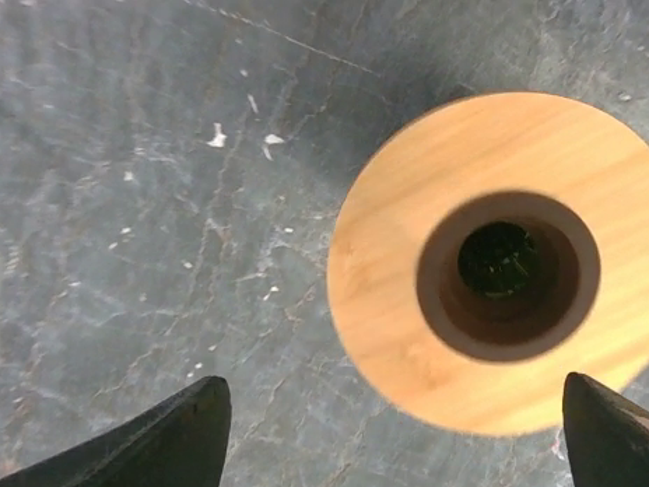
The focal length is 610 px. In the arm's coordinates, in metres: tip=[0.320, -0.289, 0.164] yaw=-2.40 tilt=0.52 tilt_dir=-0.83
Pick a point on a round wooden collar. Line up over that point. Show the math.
Round wooden collar: at (516, 158)
Where the gripper would land: (394, 304)
Offset right in the image: about 0.038 m
Offset up in the image: about 0.048 m
Image right, in the arm's axes = (cos(yaw), sin(yaw)) = (cos(-2.40), sin(-2.40)) = (-0.737, -0.675)
Image up, in the arm's axes = (-sin(yaw), cos(yaw)) = (0.675, -0.737)
Move = offset right * image right + offset up * image up = 0.038 * (-0.737, -0.675) + 0.048 * (0.675, -0.737) = (0.004, -0.061) m
Goal = tip + move = (0.320, -0.289) + (0.004, -0.061) = (0.324, -0.350) m
Length of the move = sqrt(0.004^2 + (-0.061)^2) = 0.061 m
Lined up before moving (within 0.02 m)? 0.061 >= 0.02, so no
